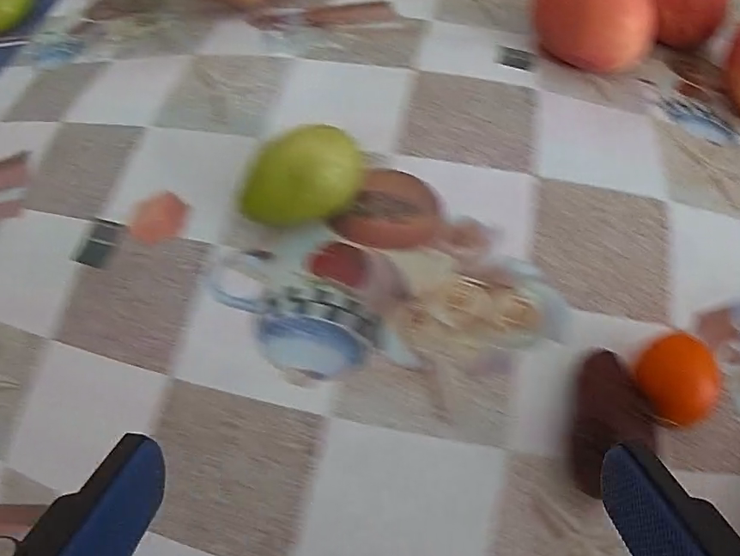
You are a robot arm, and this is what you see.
A gripper closing on the green fruit at (309, 173) needs an opening of about 51 millimetres.
Taking depth into account, the big orange at (676, 375) and the green fruit at (309, 173) are 159 millimetres apart.
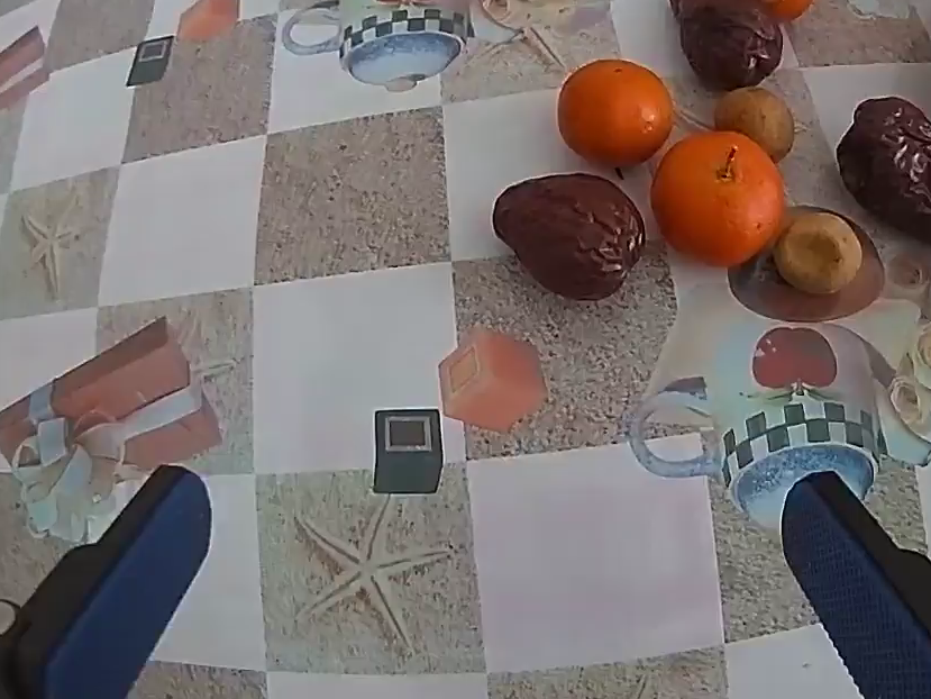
A gripper closing on the dark brown fruit at (575, 232) needs an opening of about 42 millimetres.
Taking depth into account, the small brown fruit at (749, 109) and the dark brown fruit at (575, 232) are 73 millimetres apart.
